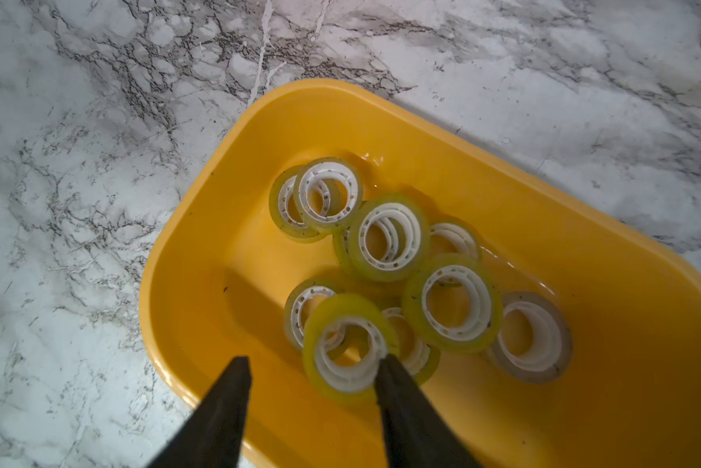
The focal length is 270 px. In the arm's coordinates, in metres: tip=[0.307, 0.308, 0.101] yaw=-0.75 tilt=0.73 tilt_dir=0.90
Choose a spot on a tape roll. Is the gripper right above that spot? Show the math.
Tape roll: at (542, 364)
Going straight down, the gripper lands at: (321, 359)
Error right in the picture ≈ 0.123 m
Error up in the picture ≈ -0.006 m
Picture right, in the arm's axes = (cos(yaw), sin(yaw)) = (cos(-0.75), sin(-0.75)) = (0.732, -0.682)
Picture up, in the arm's axes = (-sin(yaw), cos(yaw)) = (0.682, 0.732)
Move = error right × picture right + error up × picture up = 0.123 × (0.732, -0.682) + (-0.006) × (0.682, 0.732) = (0.086, -0.088) m
Target = tip + move = (0.307, 0.308) + (0.086, -0.088) = (0.393, 0.220) m
Distance to move = √(0.086² + (-0.088)²) = 0.123 m
Lined up (within 0.02 m)? 0.123 ≥ 0.02, so no
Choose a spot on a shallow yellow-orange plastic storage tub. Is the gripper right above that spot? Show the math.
Shallow yellow-orange plastic storage tub: at (621, 412)
Going straight down, the gripper lands at: (321, 359)
Error right in the picture ≈ 0.151 m
Error up in the picture ≈ -0.024 m
Picture right, in the arm's axes = (cos(yaw), sin(yaw)) = (cos(-0.75), sin(-0.75)) = (0.732, -0.682)
Picture up, in the arm's axes = (-sin(yaw), cos(yaw)) = (0.682, 0.732)
Move = error right × picture right + error up × picture up = 0.151 × (0.732, -0.682) + (-0.024) × (0.682, 0.732) = (0.094, -0.121) m
Target = tip + move = (0.307, 0.308) + (0.094, -0.121) = (0.401, 0.187) m
Distance to move = √(0.094² + (-0.121)²) = 0.153 m
Lined up (within 0.02 m)? 0.153 ≥ 0.02, so no
